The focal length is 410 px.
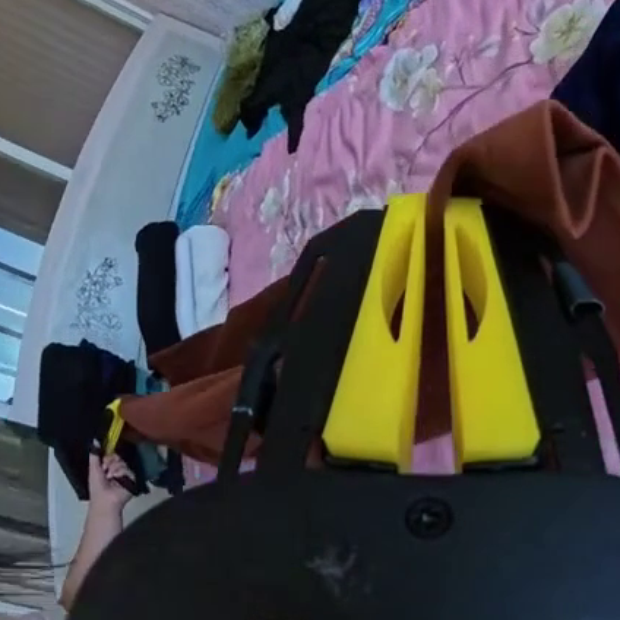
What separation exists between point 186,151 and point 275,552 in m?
1.749

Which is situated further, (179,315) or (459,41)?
(179,315)

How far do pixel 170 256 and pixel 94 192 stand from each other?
0.800m

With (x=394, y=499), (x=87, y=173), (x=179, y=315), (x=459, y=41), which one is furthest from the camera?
(x=87, y=173)

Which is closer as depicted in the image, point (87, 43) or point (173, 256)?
point (173, 256)

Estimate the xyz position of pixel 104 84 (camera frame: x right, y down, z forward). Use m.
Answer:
(-1.006, -0.930, 1.621)

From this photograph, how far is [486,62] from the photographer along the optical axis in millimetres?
352

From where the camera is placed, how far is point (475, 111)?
35.7 cm

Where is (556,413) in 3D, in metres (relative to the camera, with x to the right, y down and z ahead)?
(0.040, 0.020, 0.061)

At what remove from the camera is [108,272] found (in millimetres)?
1403

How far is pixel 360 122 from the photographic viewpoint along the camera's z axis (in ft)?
1.805

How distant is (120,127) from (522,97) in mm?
1595

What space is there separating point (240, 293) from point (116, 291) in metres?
0.785

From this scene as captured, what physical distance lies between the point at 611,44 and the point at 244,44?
4.140ft

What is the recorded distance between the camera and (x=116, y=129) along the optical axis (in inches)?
57.85

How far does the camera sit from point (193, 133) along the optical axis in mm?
1613

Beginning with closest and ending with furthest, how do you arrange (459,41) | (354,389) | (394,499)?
(394,499), (354,389), (459,41)

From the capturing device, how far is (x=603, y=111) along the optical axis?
196 mm

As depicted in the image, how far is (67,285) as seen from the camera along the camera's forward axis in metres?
1.344

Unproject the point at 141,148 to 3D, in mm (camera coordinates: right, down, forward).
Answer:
(-696, -583, 1511)

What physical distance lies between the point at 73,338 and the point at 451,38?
140.1 centimetres

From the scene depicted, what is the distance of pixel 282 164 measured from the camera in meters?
0.774
